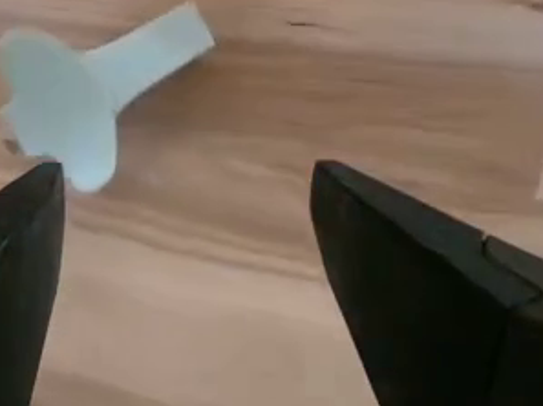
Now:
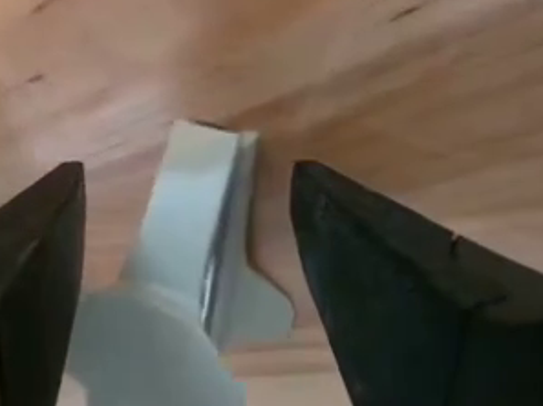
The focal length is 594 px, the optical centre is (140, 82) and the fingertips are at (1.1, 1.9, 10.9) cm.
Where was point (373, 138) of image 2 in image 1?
[238, 90]
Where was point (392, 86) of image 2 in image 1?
[263, 64]
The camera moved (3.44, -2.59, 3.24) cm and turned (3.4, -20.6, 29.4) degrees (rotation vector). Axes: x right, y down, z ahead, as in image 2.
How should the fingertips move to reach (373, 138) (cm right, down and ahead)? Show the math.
In image 1: (238, 90)
Lens distortion: small
Without the rotation = (238, 90) rotated by (-3.4, 20.6, -29.4) degrees = (471, 13)
Parallax in y = 13 − 138 = -125 px
Pixels from centre = 13 − 82 = -69 px
Depth = (focal length × move down − pixels from centre × move ahead) / parallax = (594 × (-2.59) − (-69) × 3.24) / (-125) = (-1538.46 − (-223.56)) / (-125) = -1314.9 / (-125) = 10.5 cm
Right of the camera = (x − centre x) × depth / focal length = (373 − 140) × 10.5 / 594 = 4.1 cm
Down from the camera = (y − centre y) × depth / focal length = (138 − 82) × 10.5 / 594 = 1.0 cm
Offset = (right, down, depth) − fingertips = (4.1, 1.0, 10.5) − (1.1, 1.9, 10.9) = (3.0, -0.9, -0.4) cm
Would the fingertips close on that exact spot? maybe
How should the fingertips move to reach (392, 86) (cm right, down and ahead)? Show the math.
In image 1: (263, 64)
Lens distortion: small
Without the rotation = (263, 64) rotated by (-3.4, 20.6, -29.4) degrees = (483, -28)
Parallax in y = -28 − 86 = -114 px
Pixels from centre = -28 − 82 = -110 px
Depth = (focal length × move down − pixels from centre × move ahead) / parallax = (594 × (-2.59) − (-110) × 3.24) / (-114) = (-1538.46 − (-356.4)) / (-114) = -1182.06 / (-114) = 10.4 cm
Right of the camera = (x − centre x) × depth / focal length = (392 − 140) × 10.4 / 594 = 4.4 cm
Down from the camera = (y − centre y) × depth / focal length = (86 − 82) × 10.4 / 594 = 0.1 cm
Offset = (right, down, depth) − fingertips = (4.4, 0.1, 10.4) − (1.1, 1.9, 10.9) = (3.3, -1.8, -0.5) cm
Would the fingertips close on that exact spot? no
